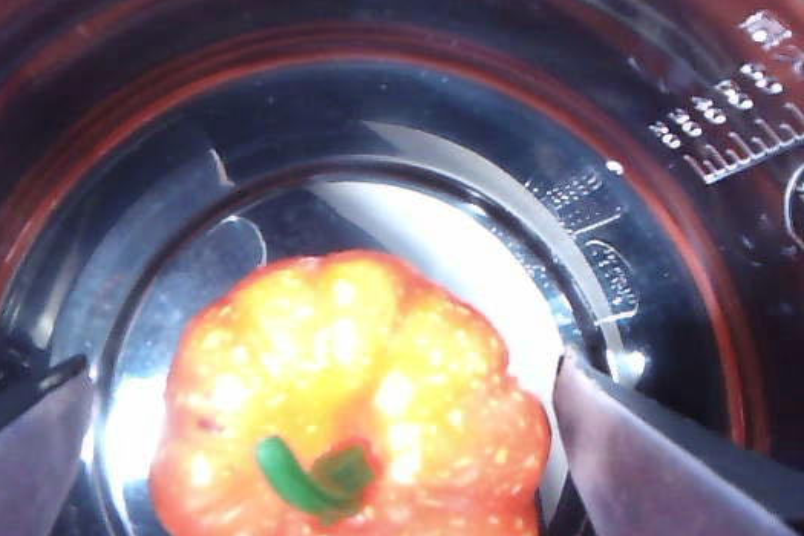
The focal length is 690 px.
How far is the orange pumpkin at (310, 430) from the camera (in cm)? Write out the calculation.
True size ≈ 6.4 cm
Edge pixels: (166, 430), (547, 430)
Size in pixels = 547 - 166 = 381 px
Distance from the camera = focal length × true size / size in pixels = 690 × 6.4 / 381 = 11.6 cm
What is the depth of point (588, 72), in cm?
14.8
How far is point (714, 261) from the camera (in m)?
0.154
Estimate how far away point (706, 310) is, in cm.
15.8
